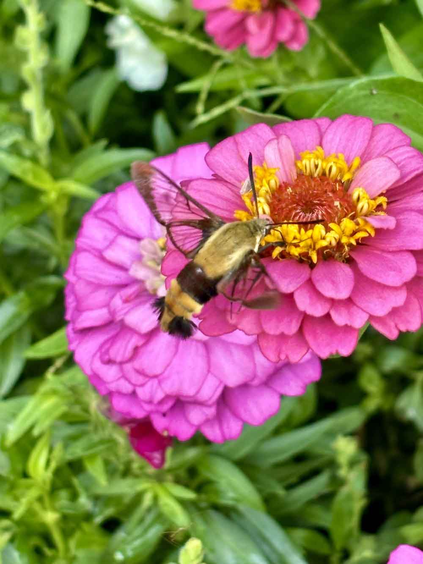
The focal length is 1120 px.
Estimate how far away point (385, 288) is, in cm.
25.1
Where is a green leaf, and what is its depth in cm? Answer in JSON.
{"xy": [305, 438], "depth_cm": 35.4}
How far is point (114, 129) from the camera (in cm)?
45.6
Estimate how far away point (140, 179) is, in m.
0.261
